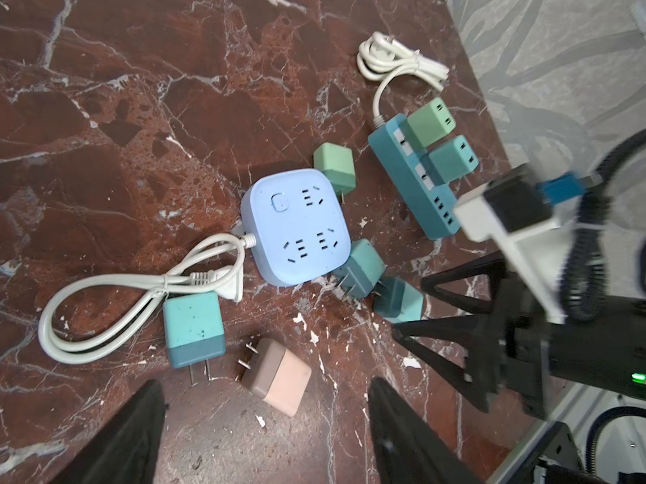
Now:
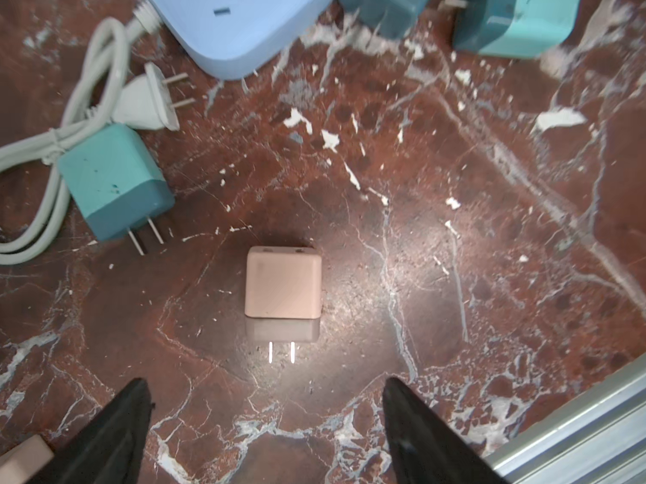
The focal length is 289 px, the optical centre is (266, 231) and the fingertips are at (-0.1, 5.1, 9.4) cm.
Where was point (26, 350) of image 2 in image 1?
[20, 458]
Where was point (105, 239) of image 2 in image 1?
[174, 365]
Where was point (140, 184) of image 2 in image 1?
[218, 335]
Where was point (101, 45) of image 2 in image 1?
[218, 242]
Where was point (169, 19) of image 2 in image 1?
[265, 252]
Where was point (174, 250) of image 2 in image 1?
[202, 386]
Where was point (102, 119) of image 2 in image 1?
[213, 287]
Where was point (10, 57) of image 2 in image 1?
[146, 216]
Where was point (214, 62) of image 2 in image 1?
[277, 279]
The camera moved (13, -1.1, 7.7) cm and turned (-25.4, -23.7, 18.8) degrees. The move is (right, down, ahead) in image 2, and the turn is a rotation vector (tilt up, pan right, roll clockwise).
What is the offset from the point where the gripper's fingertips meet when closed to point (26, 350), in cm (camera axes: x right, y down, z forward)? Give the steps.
Match in image 1: (20, 458)
Lens distortion: small
Without the rotation = (20, 458) rotated by (25.4, 23.7, -18.8) degrees = (243, 305)
Disparity in x = 243 − 26 = 217 px
Pixels from centre = 243 − 266 = -23 px
Depth = (focal length × move right − pixels from centre × move ahead) / disparity = (289 × 13 − (-23) × 7.7) / 217 = (3757 − (-177.1)) / 217 = 3934.1 / 217 = 18.1 cm
Right of the camera ≈ -15.1 cm
Down from the camera ≈ 7.0 cm
Offset = (right, down, depth) − fingertips = (-15.1, 7.0, 18.1) − (-0.1, 5.1, 9.4) = (-15.0, 1.9, 8.7) cm
Would closing now pinch that exact spot? no
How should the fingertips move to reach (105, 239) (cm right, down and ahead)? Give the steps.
Match in image 1: (174, 365)
Lens distortion: small
Without the rotation = (174, 365) rotated by (25.4, 23.7, -18.8) degrees = (322, 228)
Disparity in x = 322 − 105 = 217 px
Pixels from centre = 322 − 266 = 56 px
Depth = (focal length × move right − pixels from centre × move ahead) / disparity = (289 × 13 − 56 × 7.7) / 217 = (3757 − 431.2) / 217 = 3325.8 / 217 = 15.3 cm
Right of the camera = (x − centre x) × depth / focal length = (105 − 266) × 15.3 / 289 = -8.5 cm
Down from the camera = (y − centre y) × depth / focal length = (239 − 231) × 15.3 / 289 = 0.4 cm
Offset = (right, down, depth) − fingertips = (-8.5, 0.4, 15.3) − (-0.1, 5.1, 9.4) = (-8.4, -4.7, 5.9) cm
Would closing now pinch that exact spot? no
